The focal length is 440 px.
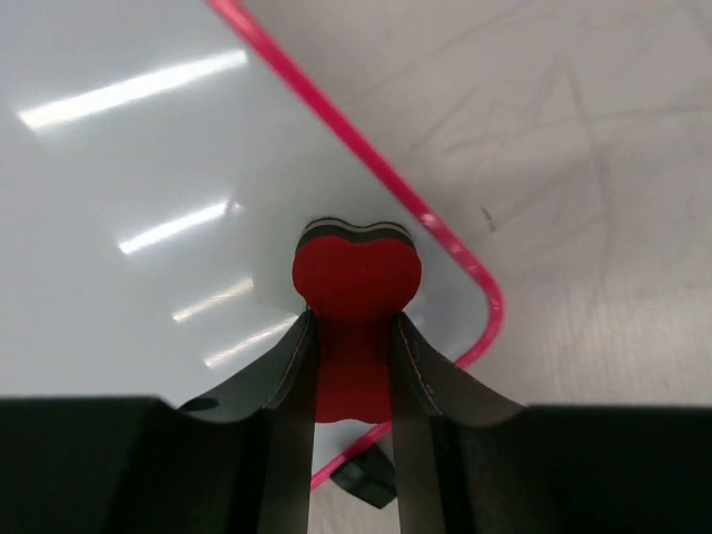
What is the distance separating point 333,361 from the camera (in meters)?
0.147

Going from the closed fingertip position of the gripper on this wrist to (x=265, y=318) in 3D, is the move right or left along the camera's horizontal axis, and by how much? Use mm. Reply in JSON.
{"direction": "left", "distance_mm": 33}

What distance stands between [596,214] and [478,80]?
0.271 feet

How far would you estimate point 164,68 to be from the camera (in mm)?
122

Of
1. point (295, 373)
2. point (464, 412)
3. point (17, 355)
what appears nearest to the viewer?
point (464, 412)

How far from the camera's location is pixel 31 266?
0.142m

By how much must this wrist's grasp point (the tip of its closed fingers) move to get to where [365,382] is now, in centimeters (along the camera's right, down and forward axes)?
(0.4, 2.1, 0.2)

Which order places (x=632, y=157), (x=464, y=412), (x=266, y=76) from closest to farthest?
(x=464, y=412) < (x=266, y=76) < (x=632, y=157)

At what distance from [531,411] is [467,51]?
21.3cm

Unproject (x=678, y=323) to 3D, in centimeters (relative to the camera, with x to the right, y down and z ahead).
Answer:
(13.1, 2.0, 17.5)

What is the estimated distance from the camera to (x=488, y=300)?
0.540 ft

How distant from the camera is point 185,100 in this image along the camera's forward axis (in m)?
0.127

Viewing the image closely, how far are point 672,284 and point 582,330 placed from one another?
39 millimetres

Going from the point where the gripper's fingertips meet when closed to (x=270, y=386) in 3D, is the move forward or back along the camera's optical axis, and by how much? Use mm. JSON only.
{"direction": "back", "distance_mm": 65}

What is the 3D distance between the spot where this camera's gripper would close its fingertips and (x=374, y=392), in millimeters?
26

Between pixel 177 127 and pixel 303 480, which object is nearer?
pixel 303 480

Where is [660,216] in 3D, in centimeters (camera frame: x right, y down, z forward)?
(12.5, -2.3, 17.8)

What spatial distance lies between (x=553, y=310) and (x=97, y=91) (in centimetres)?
18.6

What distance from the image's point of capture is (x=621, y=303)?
181mm

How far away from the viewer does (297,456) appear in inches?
3.39

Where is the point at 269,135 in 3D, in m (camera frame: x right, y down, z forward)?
(-0.027, -0.042, 0.133)

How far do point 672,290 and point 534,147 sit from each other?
83 millimetres

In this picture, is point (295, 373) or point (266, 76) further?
point (266, 76)

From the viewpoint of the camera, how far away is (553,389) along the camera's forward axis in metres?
0.188

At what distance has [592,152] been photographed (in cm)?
18.7

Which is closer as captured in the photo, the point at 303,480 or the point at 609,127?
the point at 303,480

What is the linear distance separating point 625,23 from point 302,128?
0.158 meters
